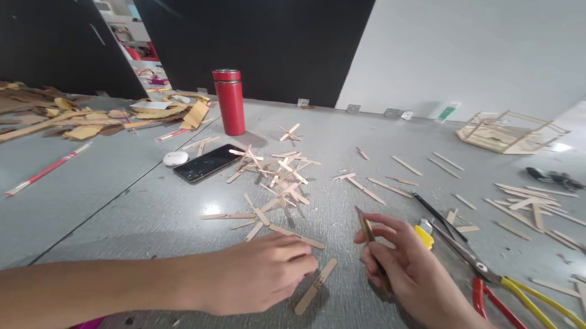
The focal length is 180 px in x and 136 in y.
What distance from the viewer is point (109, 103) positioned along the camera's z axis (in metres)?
0.60

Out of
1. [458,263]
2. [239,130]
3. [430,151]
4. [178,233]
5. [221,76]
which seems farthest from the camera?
[430,151]

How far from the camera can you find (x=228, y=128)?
0.51m

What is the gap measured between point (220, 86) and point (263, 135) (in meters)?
0.21

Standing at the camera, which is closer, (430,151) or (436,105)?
(430,151)

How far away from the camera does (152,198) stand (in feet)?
1.07

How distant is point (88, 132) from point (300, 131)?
0.62 metres

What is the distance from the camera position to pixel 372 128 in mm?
685

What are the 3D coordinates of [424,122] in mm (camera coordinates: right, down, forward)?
(534, -234, 782)

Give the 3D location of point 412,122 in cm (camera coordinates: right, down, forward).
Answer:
(48.4, -23.2, 77.3)

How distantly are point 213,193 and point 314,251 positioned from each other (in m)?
0.22

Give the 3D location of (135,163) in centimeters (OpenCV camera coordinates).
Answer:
(-36.9, -0.3, 38.7)

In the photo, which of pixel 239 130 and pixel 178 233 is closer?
pixel 178 233

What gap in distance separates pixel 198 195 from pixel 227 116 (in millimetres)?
291

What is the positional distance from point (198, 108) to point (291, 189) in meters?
0.52

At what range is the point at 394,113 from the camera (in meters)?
0.79

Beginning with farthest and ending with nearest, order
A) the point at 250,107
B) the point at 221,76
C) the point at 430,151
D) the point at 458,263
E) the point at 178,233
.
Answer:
the point at 250,107
the point at 430,151
the point at 221,76
the point at 458,263
the point at 178,233

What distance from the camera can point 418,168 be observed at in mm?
499

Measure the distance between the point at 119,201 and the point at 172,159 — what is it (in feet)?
0.47

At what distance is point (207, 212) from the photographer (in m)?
0.31

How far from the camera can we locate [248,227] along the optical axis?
12.03 inches

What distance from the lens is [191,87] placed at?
0.79 metres
